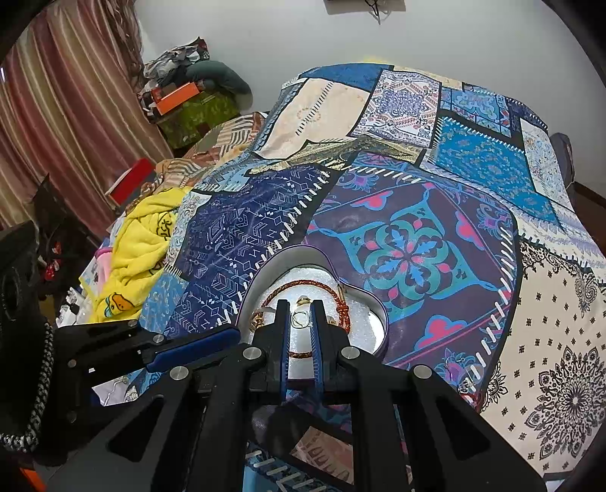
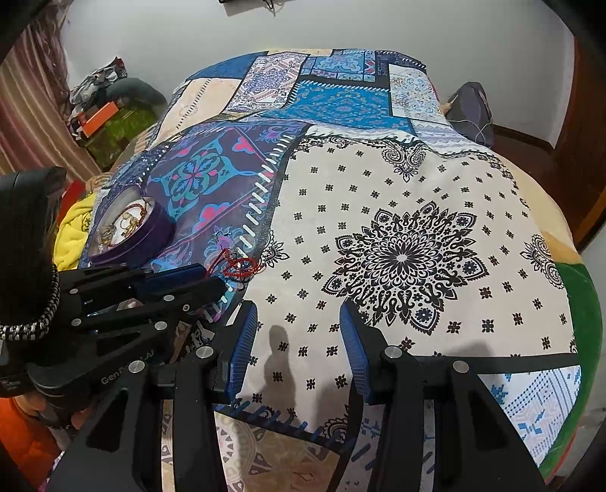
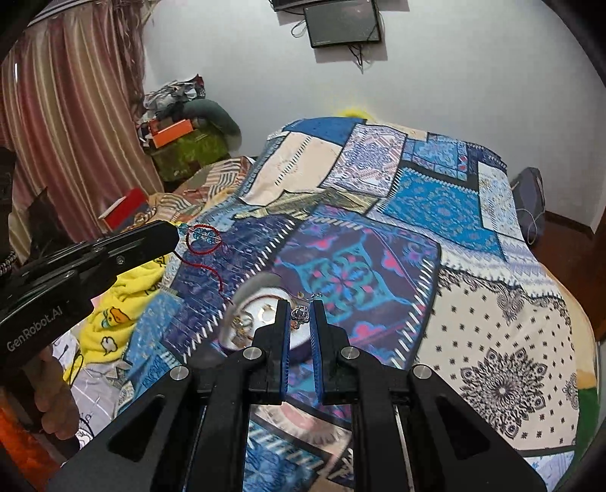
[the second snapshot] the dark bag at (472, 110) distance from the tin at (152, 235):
1471 millimetres.
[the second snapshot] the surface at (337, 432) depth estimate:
90 millimetres.
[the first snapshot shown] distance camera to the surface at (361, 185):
223 millimetres.
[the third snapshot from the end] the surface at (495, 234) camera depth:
153 millimetres.
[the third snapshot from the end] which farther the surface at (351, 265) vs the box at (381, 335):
The surface at (351, 265).
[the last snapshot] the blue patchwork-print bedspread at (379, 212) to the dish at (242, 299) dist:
267 millimetres.
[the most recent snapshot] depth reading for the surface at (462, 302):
206 millimetres.
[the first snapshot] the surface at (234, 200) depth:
296 millimetres.
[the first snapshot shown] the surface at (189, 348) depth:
111 millimetres.
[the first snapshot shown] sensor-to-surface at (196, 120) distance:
1227 millimetres.
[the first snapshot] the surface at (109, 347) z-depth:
94 millimetres.
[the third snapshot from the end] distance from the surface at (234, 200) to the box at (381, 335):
244 millimetres.
